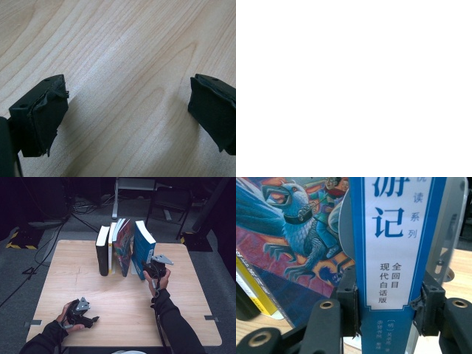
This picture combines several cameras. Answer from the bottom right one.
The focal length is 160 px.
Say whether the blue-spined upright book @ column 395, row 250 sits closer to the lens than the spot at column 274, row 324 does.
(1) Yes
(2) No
1
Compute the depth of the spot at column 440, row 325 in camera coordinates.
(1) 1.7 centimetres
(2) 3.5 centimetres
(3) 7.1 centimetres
3
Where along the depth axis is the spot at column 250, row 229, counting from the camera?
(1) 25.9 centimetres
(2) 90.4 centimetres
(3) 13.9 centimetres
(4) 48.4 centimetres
3
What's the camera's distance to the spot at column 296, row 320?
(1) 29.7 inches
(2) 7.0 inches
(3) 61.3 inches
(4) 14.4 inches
2
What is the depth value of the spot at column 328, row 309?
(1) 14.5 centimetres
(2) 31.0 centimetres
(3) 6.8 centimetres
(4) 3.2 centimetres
3
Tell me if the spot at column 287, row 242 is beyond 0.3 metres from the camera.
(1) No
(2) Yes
1
